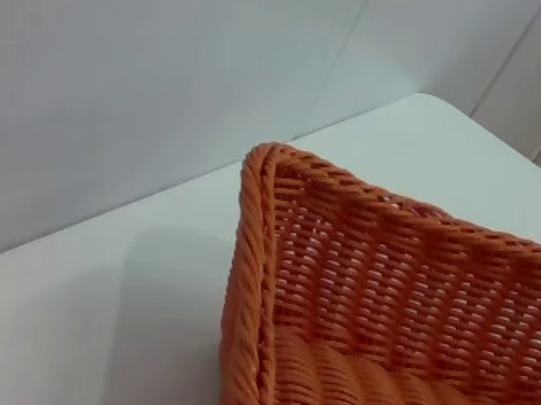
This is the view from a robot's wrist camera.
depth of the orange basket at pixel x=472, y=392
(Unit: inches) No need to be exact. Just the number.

22

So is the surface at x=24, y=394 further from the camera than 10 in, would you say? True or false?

True

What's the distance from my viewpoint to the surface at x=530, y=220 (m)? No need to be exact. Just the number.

0.80

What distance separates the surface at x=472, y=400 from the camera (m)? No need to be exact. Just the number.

0.56

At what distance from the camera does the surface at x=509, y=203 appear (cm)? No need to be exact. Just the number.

81

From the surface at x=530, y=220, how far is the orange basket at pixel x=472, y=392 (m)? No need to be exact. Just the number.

0.27

